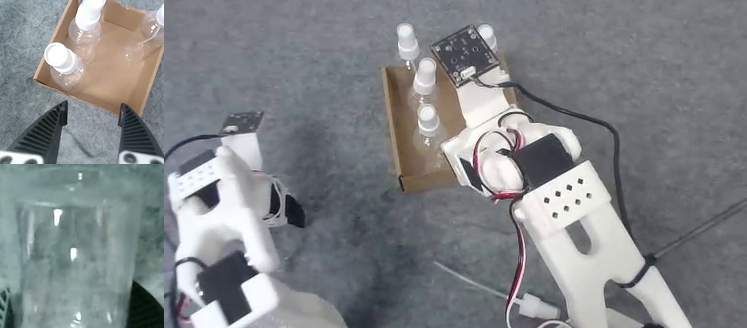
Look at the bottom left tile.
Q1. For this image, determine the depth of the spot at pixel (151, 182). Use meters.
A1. 0.105 m

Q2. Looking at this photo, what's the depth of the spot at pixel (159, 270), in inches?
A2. 4.8 in

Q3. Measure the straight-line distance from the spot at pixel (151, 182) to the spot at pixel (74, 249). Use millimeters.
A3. 43 mm

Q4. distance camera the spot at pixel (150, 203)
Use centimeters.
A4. 10.9 cm

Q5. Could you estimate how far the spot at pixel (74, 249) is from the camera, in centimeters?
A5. 12.9 cm

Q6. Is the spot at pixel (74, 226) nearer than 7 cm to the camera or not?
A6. no

